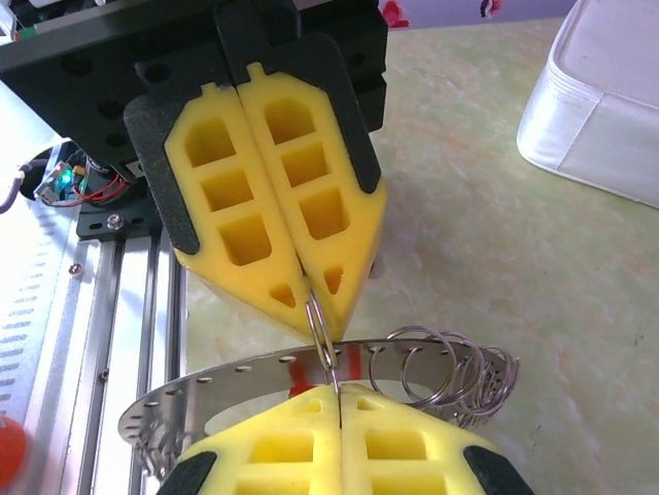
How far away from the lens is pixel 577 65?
0.357m

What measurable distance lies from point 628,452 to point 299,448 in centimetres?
28.3

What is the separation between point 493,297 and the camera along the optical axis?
1.049ft

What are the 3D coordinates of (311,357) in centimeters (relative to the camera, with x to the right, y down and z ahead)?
(-0.5, 2.8, 10.4)

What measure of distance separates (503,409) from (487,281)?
10.3 centimetres

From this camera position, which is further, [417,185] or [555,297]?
[417,185]

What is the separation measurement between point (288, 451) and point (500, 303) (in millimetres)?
282

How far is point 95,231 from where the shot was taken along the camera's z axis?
0.342 meters

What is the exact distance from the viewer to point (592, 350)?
11.60 inches

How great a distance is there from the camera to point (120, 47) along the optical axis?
9.6 cm

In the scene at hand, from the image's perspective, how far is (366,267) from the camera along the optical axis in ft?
0.325

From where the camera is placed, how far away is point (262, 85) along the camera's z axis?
9.5 centimetres

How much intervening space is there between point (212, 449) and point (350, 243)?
0.051 meters

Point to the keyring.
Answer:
(205, 389)

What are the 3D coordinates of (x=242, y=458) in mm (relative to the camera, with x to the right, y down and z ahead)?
(-14, 33, 63)

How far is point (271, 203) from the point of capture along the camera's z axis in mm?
93

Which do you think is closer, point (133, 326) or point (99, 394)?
point (99, 394)

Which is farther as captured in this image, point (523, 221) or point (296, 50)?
point (523, 221)
